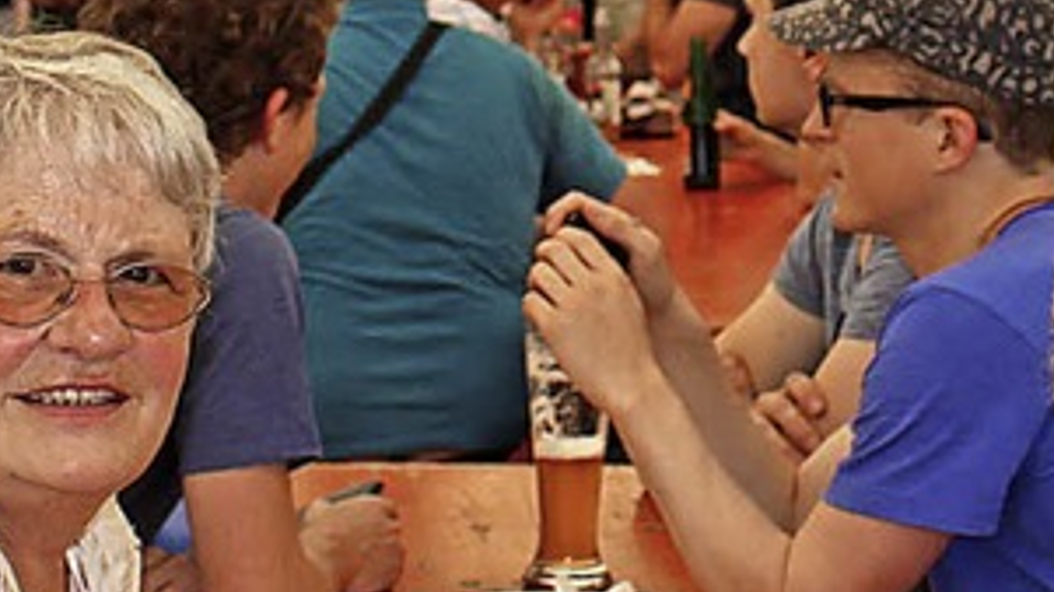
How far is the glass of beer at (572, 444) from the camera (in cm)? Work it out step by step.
Endpoints: (538, 336), (540, 588)
Actual size ≈ 25.6 cm
Size in pixels = sqrt((540 - 538)^2 + (588 - 336)^2) = 252 px
Focal length ≈ 3080 px
Depth = focal length * actual size / size in pixels = 3080 * 25.6 / 252 = 312.9 cm
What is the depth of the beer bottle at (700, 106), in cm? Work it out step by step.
Endpoints: (702, 41), (702, 191)
Actual size ≈ 32.0 cm
Size in pixels = 191 - 41 = 150 px
Depth = focal length * actual size / size in pixels = 3080 * 32.0 / 150 = 657.1 cm
